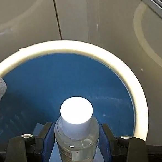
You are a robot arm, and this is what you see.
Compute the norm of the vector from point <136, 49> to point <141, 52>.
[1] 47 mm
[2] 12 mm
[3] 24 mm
2
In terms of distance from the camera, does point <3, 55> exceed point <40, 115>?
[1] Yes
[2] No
2
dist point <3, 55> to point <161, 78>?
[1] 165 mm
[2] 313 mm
2
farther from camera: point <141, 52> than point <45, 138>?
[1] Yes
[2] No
1
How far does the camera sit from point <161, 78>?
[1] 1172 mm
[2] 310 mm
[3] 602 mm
2
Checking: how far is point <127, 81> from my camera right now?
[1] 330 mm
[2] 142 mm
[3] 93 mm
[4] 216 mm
1
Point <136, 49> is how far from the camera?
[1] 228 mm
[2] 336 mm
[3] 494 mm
2
